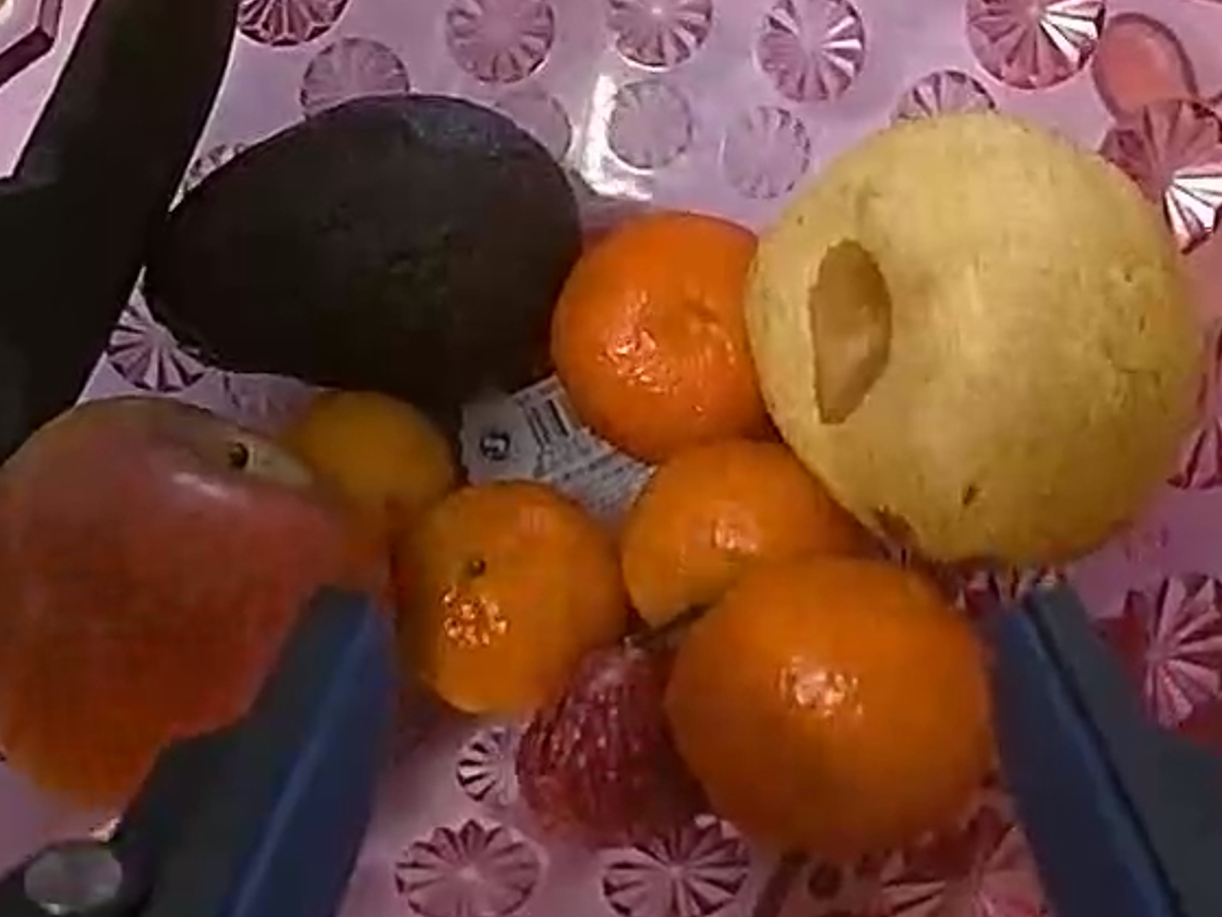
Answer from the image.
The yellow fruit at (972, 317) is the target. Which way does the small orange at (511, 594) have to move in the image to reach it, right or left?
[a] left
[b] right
b
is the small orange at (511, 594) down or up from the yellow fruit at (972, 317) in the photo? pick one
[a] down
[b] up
a
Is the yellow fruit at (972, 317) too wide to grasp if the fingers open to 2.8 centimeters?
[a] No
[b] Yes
b
